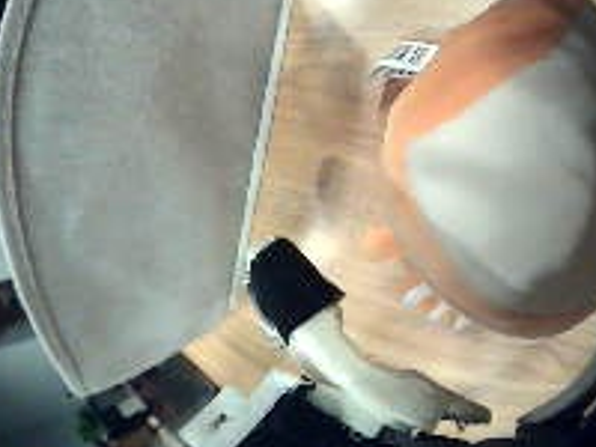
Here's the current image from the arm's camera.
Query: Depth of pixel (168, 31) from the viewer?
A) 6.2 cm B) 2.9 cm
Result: A
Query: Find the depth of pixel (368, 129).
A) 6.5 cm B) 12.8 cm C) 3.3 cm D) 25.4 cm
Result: B
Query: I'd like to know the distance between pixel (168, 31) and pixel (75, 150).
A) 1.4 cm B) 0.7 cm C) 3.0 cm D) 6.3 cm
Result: D
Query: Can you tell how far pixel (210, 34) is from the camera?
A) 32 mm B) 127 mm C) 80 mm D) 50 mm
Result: C
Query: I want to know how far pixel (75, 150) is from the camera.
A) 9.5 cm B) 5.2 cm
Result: B
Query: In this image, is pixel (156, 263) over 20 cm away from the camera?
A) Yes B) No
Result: B
